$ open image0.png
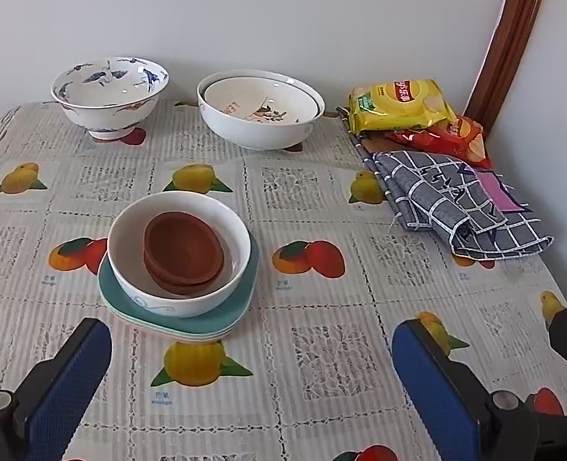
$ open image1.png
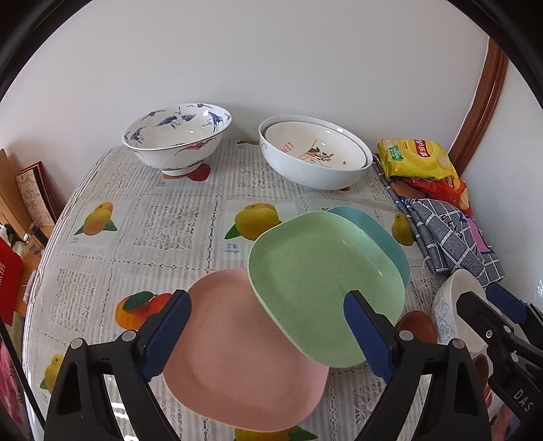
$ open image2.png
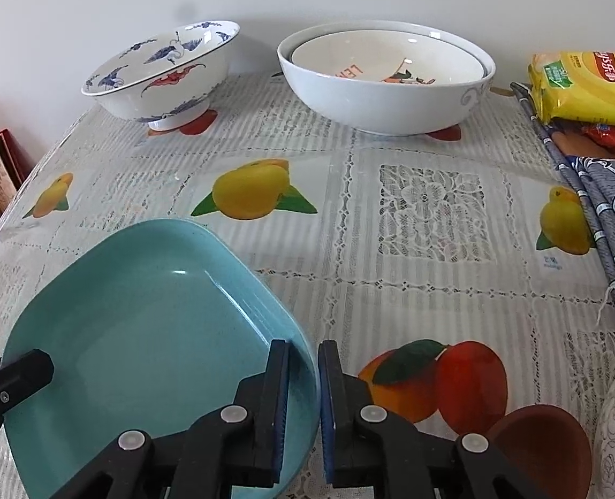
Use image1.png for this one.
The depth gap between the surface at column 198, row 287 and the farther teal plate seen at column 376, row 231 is 78 mm.
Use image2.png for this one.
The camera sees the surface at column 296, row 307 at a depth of 183 mm.
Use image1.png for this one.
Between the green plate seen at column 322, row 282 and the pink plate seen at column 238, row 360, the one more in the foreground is the pink plate.
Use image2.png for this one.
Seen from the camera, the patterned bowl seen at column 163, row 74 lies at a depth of 231 mm.
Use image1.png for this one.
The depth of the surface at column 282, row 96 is 351 mm.
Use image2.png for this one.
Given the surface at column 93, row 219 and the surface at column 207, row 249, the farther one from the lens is the surface at column 93, row 219.
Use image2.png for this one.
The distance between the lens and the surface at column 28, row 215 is 272 mm.
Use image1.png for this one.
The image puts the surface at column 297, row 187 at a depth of 330 mm.
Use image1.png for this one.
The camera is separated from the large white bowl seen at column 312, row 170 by 262 mm.
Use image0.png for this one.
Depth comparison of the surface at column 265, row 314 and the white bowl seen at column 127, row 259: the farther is the surface at column 265, row 314.
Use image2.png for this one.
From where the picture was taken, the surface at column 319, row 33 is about 302 mm away.
